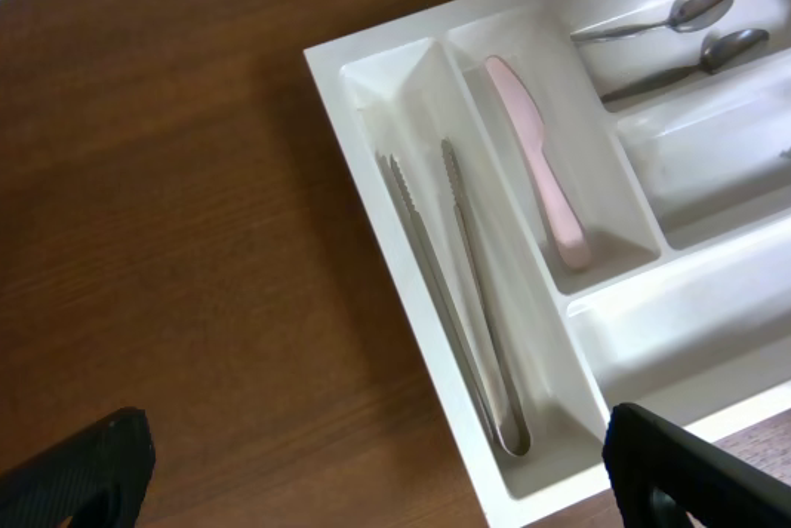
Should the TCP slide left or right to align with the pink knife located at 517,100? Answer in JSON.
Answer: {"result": "right"}
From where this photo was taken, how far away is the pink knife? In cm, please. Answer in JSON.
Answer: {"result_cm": 37}
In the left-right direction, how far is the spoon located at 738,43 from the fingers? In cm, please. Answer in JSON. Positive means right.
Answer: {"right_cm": 28}
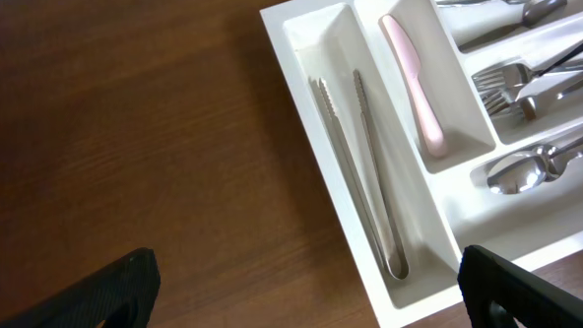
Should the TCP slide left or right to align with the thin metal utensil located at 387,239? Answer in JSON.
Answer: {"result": "right"}
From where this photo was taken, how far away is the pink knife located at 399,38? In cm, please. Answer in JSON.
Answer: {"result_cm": 37}
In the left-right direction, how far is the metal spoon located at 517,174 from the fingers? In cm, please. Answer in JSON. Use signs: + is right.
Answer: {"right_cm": 22}
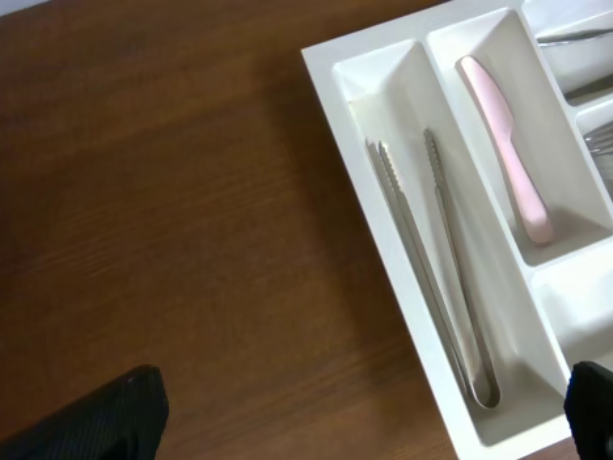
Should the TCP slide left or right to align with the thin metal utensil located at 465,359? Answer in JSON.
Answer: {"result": "right"}
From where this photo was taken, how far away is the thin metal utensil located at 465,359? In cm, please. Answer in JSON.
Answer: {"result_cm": 34}
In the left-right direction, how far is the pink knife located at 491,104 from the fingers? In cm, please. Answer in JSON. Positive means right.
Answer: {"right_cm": 11}
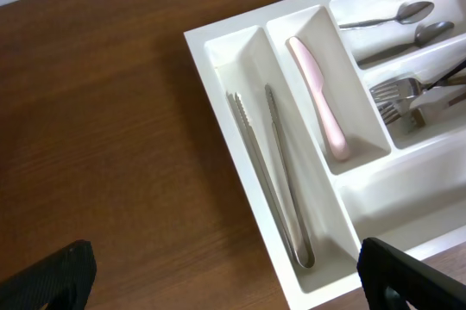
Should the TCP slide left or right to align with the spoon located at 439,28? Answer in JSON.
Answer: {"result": "right"}
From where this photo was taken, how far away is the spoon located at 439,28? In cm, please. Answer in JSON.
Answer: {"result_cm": 37}
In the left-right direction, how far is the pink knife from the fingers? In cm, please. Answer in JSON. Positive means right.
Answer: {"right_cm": 10}
